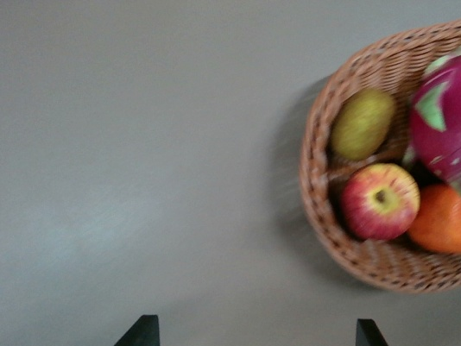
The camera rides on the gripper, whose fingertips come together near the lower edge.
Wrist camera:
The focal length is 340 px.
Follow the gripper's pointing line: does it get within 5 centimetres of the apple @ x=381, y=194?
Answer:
nope
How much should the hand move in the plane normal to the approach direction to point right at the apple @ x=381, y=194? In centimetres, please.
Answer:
The in-plane displacement from the gripper axis to the apple @ x=381, y=194 amounts to 10.1 centimetres to the right and 6.5 centimetres up.
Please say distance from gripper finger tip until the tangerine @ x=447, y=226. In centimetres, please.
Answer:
Something like 22.0 centimetres.
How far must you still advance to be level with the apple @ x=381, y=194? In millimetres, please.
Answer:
I'd say 139 millimetres.
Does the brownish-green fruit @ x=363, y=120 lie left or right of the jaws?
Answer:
Hmm, right.
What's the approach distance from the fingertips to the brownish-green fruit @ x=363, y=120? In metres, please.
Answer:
The brownish-green fruit @ x=363, y=120: 0.139 metres.
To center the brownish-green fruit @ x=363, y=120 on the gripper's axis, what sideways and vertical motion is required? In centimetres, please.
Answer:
Move 8.4 centimetres to the right and 12.9 centimetres up.
